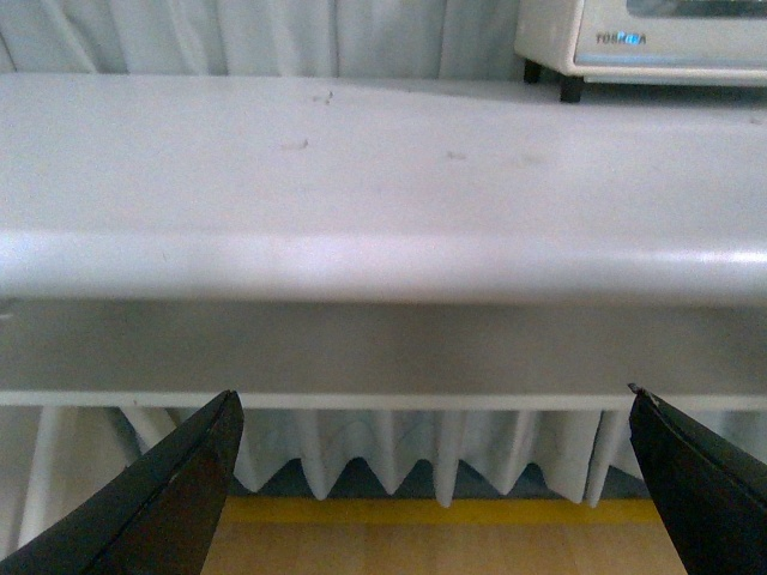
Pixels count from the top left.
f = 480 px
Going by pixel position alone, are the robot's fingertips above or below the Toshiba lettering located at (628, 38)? below
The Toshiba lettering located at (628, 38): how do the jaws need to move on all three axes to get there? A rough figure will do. right by 20cm; up by 6cm; forward by 37cm
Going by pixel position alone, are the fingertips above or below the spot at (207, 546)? above
